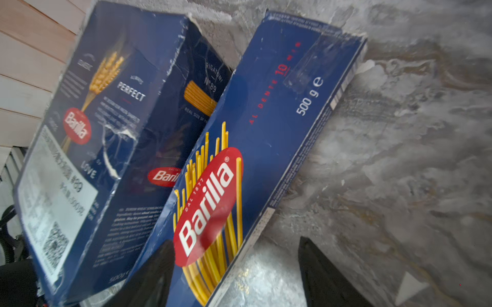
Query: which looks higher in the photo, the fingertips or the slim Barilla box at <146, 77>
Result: The slim Barilla box at <146, 77>
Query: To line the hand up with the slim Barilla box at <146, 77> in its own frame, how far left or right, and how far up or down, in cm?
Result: Left: 5.9 centimeters, then up: 7.8 centimeters
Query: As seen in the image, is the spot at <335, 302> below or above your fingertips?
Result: Below
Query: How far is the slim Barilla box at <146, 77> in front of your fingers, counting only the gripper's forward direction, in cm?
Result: 5.6 centimeters
